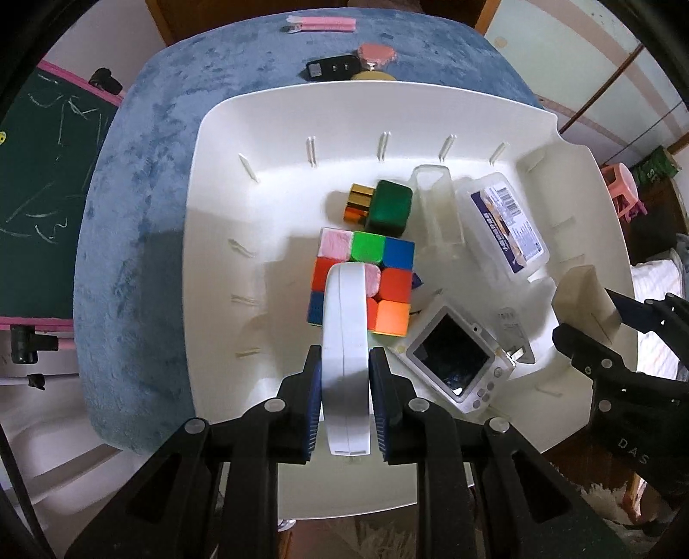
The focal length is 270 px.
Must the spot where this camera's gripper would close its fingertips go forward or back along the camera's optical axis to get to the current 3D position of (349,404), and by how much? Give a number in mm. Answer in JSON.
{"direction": "back", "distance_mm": 31}

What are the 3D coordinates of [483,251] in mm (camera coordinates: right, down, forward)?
(104, -27, 180)

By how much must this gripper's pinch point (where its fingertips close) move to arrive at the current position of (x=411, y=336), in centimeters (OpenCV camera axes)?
(4.2, -0.4, 3.4)

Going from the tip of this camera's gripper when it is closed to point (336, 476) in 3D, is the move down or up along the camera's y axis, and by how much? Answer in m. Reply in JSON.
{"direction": "down", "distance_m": 0.074}

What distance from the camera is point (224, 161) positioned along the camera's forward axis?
150 millimetres

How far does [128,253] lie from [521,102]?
51.6cm

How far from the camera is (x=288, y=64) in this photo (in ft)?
0.764

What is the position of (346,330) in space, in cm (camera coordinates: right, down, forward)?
(0.0, 1.6, 9.9)

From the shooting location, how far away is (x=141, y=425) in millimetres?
164

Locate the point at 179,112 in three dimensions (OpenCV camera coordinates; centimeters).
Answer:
(-19.8, -21.0, 21.7)

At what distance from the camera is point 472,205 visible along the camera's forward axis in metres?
0.173

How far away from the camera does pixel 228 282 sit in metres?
0.155

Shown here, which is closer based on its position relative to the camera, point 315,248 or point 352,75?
point 315,248

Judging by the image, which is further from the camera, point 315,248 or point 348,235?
point 315,248

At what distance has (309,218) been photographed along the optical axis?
200 mm

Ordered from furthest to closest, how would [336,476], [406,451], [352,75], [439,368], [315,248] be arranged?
1. [352,75]
2. [315,248]
3. [439,368]
4. [336,476]
5. [406,451]

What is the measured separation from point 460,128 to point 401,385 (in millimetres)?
198

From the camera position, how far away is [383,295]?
0.455ft

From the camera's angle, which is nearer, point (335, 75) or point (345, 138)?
point (345, 138)

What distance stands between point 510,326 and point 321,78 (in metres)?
0.307

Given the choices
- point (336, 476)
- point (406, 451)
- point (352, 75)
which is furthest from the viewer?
point (352, 75)

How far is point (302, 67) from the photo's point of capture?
0.761 feet

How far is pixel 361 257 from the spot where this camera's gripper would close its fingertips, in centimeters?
5.3

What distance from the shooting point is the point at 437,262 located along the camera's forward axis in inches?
7.80

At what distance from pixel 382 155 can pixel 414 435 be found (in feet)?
0.683

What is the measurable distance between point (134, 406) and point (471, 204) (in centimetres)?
33.4

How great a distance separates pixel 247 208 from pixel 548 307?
9.94 inches
